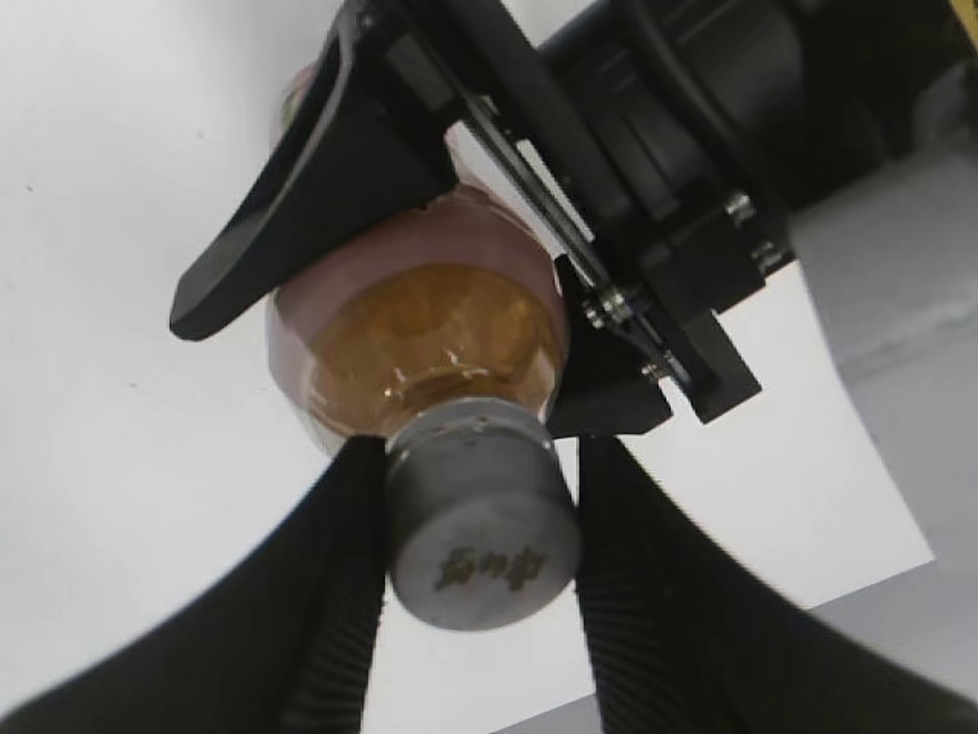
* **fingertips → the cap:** 0.7 in
